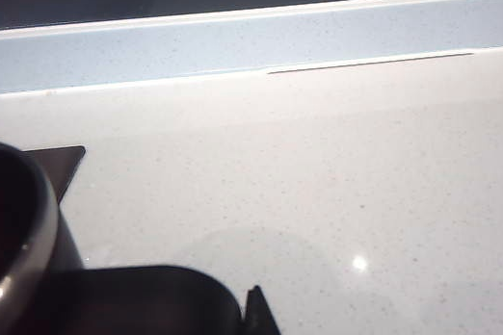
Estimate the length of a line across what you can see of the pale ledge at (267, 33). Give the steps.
True size ≈ 5.2 cm
Edge pixels: (265, 9), (270, 68)
Size in pixels = √((270 - 265)² + (68 - 9)²) = 59 px
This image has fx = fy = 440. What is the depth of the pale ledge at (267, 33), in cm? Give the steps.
Distance from the camera = focal length · true size / size in pixels = 440 · 5.2 / 59 = 38.8 cm
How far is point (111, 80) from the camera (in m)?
0.398
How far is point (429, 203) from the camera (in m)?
0.240
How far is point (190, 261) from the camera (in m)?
0.214
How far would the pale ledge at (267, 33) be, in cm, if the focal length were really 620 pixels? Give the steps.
Distance from the camera = focal length · true size / size in pixels = 620 · 5.2 / 59 = 54.6 cm
